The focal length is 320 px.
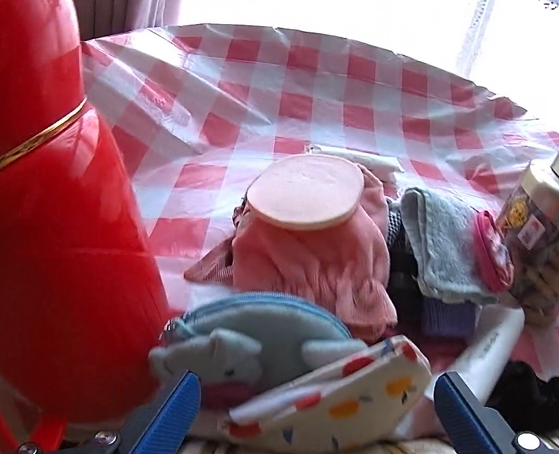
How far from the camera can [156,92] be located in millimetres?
380

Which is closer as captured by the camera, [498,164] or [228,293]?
[228,293]

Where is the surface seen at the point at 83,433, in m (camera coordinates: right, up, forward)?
(-0.140, -0.129, 0.151)

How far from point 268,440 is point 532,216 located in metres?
0.284

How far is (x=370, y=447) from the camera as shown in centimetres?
15.4

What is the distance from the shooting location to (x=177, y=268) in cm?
25.8

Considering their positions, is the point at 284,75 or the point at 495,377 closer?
the point at 495,377

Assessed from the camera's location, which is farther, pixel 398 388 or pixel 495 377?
pixel 495 377

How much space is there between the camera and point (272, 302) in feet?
0.520

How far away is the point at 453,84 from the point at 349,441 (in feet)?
2.184

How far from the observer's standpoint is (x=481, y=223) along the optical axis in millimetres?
225

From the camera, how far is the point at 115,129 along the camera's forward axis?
1.080ft

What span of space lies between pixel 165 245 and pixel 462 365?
10.58 inches

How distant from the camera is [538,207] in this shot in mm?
216

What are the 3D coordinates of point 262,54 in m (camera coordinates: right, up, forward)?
(-0.039, 0.321, 0.524)

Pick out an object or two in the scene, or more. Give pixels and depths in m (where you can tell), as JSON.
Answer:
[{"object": "red thermos", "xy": [30, 238]}, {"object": "checked tablecloth", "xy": [322, 84], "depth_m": 0.533}, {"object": "fruit-print pouch", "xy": [337, 407], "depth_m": 0.134}, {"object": "grey pig purse", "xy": [250, 340], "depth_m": 0.151}]

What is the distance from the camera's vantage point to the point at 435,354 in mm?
212

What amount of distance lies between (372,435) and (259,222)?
149 mm
